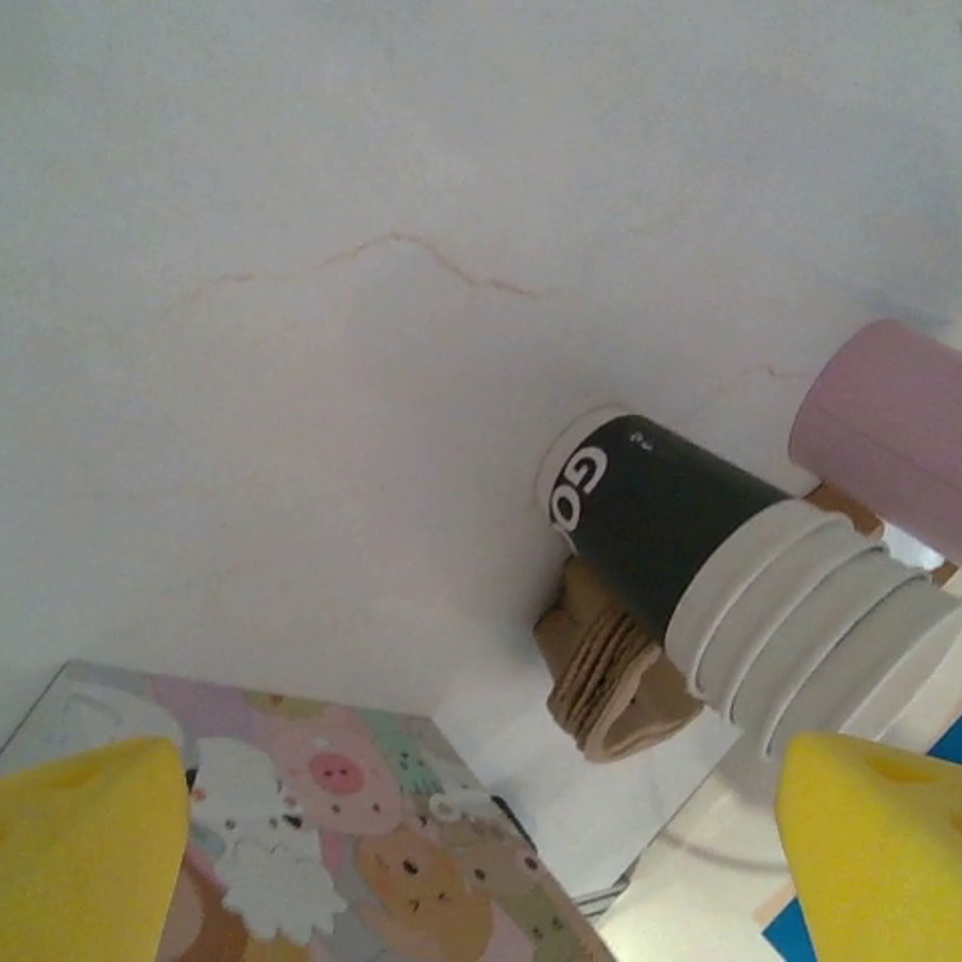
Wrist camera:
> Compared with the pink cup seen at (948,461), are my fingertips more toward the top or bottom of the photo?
The fingertips are nearer the bottom of the photo than the pink cup seen at (948,461).
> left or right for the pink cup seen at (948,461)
Should be right.
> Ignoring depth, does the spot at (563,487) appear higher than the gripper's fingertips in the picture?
Yes.
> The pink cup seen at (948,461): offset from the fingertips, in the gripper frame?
It's 24.7cm right, 9.6cm down and 30.4cm forward in the gripper's frame.
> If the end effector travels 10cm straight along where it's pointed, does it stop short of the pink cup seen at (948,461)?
Yes.
